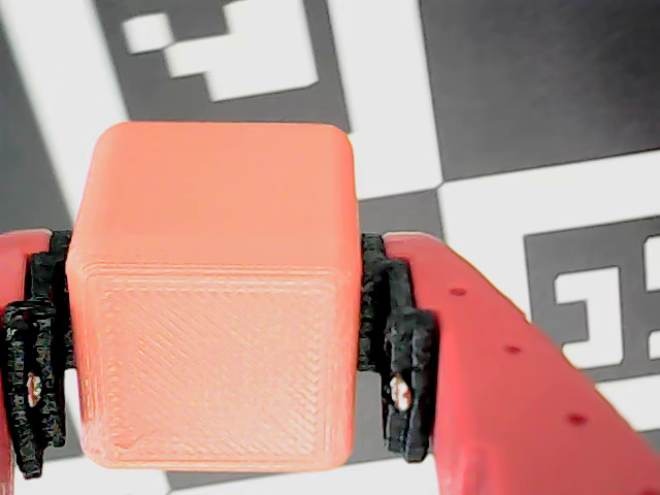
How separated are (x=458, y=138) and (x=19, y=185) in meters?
0.069

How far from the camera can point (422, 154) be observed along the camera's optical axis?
0.105m

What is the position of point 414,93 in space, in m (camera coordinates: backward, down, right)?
(-0.100, -0.022, 0.009)

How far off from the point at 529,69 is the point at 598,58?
1.1 cm

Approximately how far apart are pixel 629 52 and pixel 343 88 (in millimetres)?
44

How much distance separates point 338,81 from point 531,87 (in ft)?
0.096

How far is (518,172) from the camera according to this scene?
107mm

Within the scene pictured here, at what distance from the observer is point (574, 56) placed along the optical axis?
99 mm

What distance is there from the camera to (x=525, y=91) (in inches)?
3.99

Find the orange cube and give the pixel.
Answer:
[217,299]

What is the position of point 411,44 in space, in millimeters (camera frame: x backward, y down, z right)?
(-97, -29, 8)

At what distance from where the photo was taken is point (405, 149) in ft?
0.342

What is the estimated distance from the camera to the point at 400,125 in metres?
0.102

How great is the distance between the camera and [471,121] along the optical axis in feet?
0.338

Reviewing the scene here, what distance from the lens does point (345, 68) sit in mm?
98
